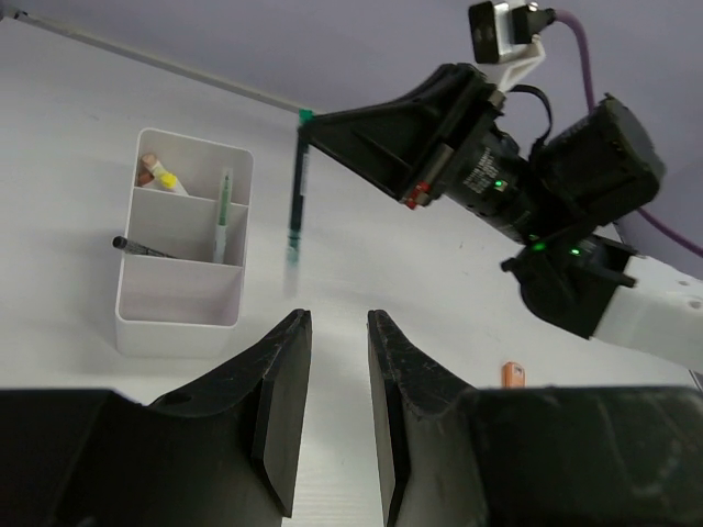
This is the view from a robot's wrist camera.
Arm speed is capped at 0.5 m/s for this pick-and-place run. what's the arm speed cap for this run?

The arm speed cap is 0.5 m/s.

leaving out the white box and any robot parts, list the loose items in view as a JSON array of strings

["dark pen with green ends", "black pen or marker", "clear pen with green parts", "small white item with a yellow band", "small orange block"]

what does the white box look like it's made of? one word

Plastic

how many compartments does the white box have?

The white box has three compartments.

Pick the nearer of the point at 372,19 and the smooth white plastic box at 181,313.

the smooth white plastic box at 181,313

